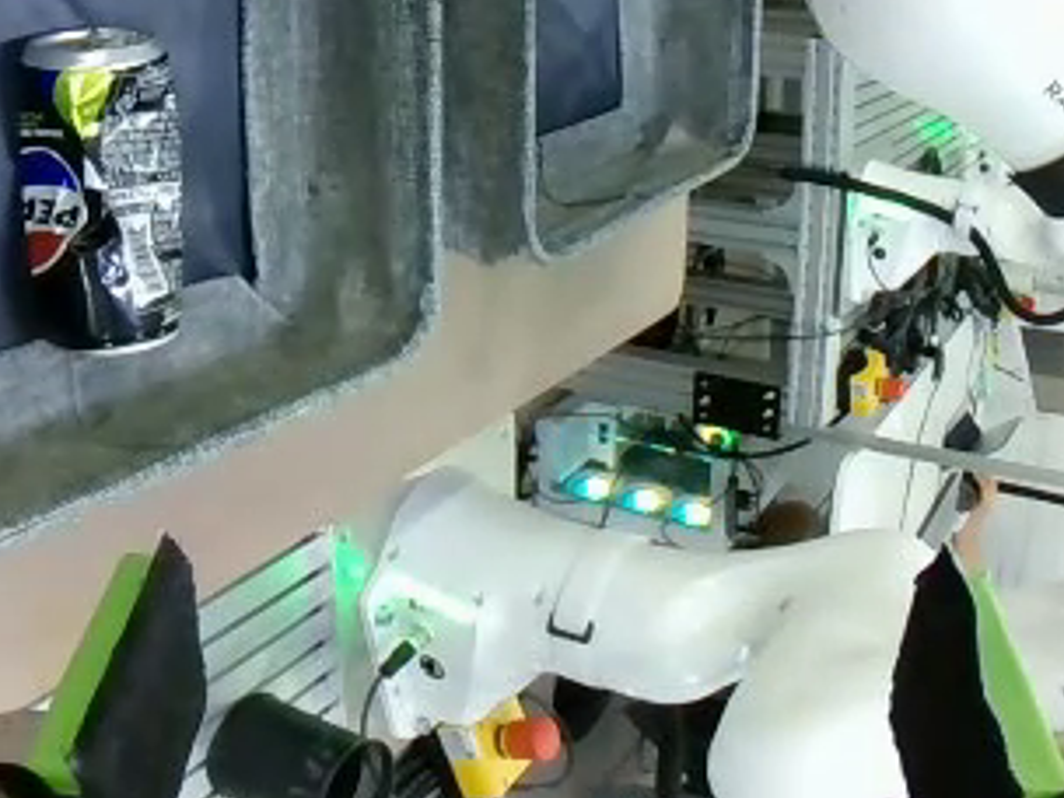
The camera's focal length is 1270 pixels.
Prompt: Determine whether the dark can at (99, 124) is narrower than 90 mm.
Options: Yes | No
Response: Yes

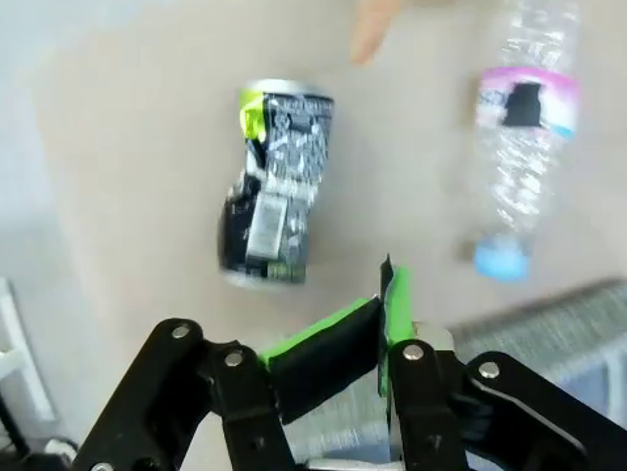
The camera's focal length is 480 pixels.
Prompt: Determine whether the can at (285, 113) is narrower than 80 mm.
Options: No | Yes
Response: Yes

